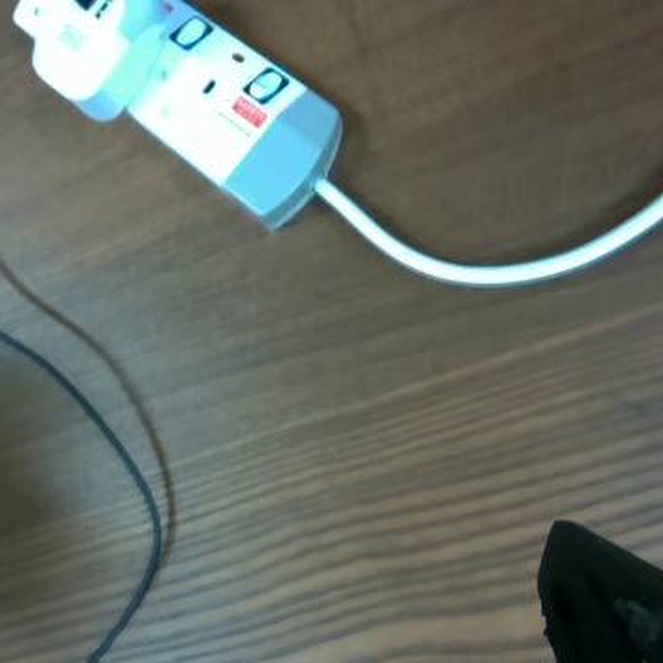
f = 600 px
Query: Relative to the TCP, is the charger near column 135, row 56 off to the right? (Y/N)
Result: N
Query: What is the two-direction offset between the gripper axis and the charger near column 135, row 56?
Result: 61 mm to the left, 72 mm up
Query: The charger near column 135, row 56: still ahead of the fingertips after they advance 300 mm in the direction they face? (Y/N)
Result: N
